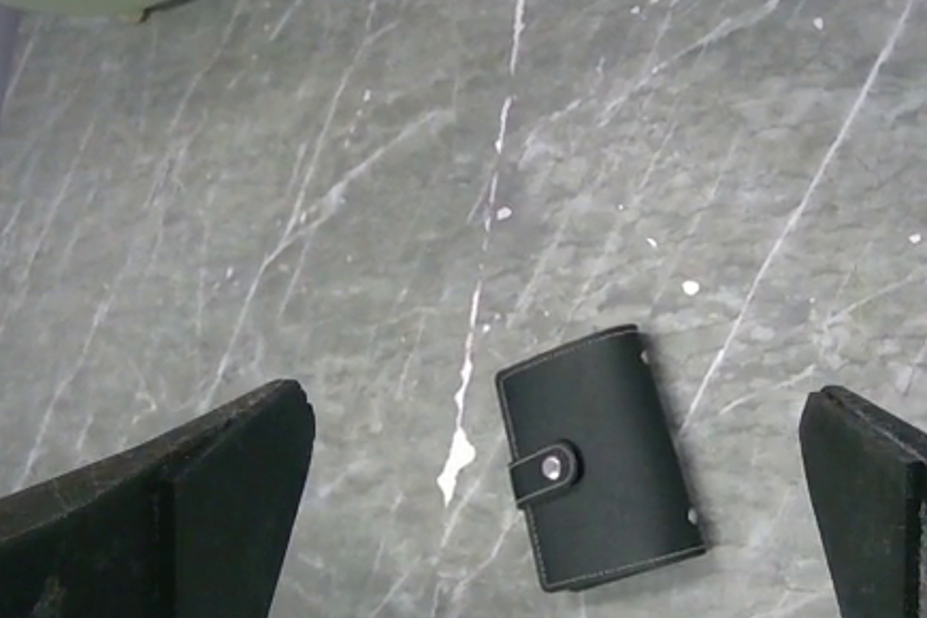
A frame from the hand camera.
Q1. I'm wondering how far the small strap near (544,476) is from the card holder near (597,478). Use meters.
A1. 0.025

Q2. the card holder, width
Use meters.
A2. 0.077

